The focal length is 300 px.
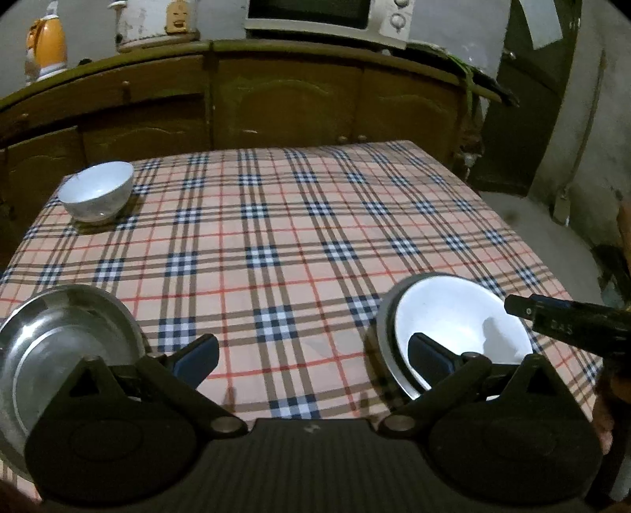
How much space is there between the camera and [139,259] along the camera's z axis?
1.069ft

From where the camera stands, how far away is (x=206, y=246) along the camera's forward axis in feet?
1.168

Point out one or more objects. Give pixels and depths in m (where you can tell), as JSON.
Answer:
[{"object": "steel dish", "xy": [380, 327], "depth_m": 0.243}, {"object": "white plate", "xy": [453, 327], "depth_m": 0.281}, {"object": "white bowl", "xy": [96, 191]}, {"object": "steel plate", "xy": [47, 339]}, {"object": "checked tablecloth", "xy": [275, 236], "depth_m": 0.387}]

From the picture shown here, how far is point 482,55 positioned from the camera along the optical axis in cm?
91.6

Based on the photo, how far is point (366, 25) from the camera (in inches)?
23.46

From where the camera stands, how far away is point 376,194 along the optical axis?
515mm

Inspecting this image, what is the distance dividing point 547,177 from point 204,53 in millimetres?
2433

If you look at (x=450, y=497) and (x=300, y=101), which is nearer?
(x=450, y=497)

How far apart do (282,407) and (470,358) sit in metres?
0.175

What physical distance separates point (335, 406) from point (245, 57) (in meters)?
0.728

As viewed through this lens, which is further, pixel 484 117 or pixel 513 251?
pixel 484 117

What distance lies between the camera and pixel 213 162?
1.745 ft

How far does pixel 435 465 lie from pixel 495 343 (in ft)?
0.886

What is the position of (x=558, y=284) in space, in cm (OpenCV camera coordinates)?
(42.2, 2.7, 38.0)

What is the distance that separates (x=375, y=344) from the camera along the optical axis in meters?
0.282

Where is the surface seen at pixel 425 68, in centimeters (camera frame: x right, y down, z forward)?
(31.1, -56.1, 63.9)

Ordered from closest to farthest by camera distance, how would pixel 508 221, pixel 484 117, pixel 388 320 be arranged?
pixel 388 320, pixel 484 117, pixel 508 221

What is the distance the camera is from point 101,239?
1.114ft
